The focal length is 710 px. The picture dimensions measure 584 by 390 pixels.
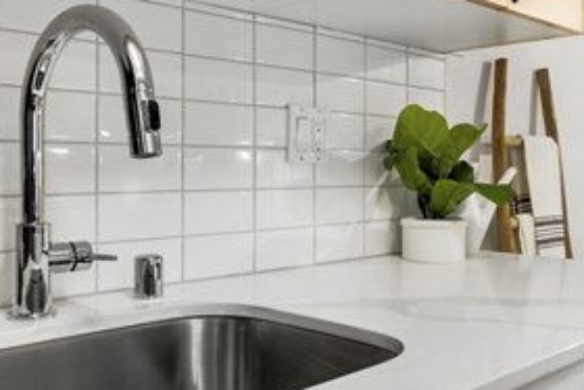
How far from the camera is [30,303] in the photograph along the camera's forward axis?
100cm

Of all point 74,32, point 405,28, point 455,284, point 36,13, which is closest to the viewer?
point 74,32

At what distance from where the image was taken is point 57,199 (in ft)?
3.68

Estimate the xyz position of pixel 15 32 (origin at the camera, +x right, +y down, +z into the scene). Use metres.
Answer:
(-0.41, -0.24, 1.08)

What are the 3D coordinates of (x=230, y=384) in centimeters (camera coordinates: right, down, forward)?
(-10, 30, 112)

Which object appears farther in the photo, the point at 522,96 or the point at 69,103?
the point at 522,96

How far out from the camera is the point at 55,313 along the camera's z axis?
3.36 feet

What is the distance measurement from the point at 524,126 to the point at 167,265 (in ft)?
4.55

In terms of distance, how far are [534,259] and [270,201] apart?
2.17ft

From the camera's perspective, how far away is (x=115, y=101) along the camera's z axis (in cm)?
119

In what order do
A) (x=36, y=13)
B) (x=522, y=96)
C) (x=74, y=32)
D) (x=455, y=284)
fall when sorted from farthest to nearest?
(x=522, y=96) → (x=455, y=284) → (x=36, y=13) → (x=74, y=32)

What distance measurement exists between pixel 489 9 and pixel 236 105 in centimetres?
52

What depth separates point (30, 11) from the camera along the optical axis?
1092 millimetres

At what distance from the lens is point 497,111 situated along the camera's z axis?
193 centimetres

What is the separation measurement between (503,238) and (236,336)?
1.01 m

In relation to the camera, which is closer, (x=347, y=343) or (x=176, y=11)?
(x=347, y=343)

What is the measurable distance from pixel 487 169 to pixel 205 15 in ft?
3.29

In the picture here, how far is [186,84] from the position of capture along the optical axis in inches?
50.8

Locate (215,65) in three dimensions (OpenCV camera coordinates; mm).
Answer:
(-142, -241, 1336)

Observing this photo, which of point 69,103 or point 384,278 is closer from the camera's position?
point 69,103

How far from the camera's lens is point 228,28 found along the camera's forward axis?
4.43 feet

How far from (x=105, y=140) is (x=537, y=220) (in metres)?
1.32

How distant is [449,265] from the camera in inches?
60.9
